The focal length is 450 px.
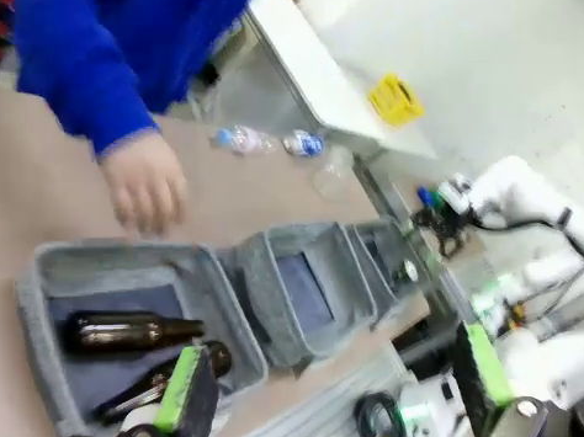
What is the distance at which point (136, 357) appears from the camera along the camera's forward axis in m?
0.526

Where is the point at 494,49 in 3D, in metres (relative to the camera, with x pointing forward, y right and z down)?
(3.325, 1.698, -1.441)

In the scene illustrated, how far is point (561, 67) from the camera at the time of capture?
9.958 feet

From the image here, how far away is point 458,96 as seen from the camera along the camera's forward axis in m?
3.523

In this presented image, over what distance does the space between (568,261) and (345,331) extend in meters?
1.744

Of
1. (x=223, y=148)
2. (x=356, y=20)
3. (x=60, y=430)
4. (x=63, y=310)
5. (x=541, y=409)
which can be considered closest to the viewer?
(x=541, y=409)

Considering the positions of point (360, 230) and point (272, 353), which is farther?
point (360, 230)

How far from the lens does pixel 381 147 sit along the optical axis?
2220mm

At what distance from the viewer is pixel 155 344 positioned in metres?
0.520

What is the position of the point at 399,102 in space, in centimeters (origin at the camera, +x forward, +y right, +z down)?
(239.9, 60.0, -65.2)

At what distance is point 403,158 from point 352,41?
82.3cm

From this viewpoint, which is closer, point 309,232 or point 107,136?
point 107,136

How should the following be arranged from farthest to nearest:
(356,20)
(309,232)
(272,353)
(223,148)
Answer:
(356,20) > (223,148) > (309,232) > (272,353)

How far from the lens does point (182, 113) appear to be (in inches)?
98.85

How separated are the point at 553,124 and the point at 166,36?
3360mm

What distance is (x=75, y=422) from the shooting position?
362 mm

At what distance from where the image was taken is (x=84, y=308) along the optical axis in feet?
1.657

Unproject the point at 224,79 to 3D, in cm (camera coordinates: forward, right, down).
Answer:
(245.0, -38.7, -79.4)

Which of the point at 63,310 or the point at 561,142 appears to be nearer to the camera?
the point at 63,310

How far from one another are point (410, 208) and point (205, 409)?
7.115ft

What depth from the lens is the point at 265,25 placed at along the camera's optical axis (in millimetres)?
1682

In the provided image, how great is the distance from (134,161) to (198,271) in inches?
9.74

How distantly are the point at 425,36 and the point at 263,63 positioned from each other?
117.9cm
